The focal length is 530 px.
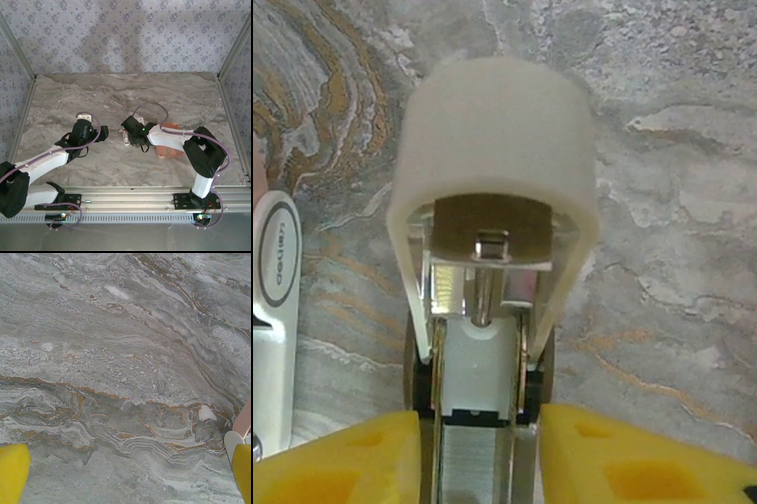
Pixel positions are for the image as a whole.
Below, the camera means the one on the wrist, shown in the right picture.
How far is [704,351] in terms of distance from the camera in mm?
123

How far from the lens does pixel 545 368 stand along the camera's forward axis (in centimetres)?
10.1

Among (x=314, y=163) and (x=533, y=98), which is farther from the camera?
(x=314, y=163)

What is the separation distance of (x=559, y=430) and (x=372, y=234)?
6.1 centimetres

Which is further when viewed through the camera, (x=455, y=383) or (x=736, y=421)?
(x=736, y=421)

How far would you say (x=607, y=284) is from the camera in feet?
0.399

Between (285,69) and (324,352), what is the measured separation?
6.5 cm

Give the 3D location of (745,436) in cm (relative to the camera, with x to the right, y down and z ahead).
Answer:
(5.4, 4.2, 12.4)

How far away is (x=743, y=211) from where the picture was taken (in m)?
0.123

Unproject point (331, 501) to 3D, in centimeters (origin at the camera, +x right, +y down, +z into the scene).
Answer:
(-2.4, 3.4, 7.2)

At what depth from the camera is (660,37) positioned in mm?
121

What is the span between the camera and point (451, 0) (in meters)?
0.118

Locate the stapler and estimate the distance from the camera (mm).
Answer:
[494,178], 47 mm

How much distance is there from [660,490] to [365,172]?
0.085 metres

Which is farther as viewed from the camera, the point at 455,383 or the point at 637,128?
the point at 637,128

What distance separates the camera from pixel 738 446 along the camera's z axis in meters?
0.124

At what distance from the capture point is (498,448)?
10.3 cm

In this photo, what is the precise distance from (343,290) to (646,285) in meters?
0.068
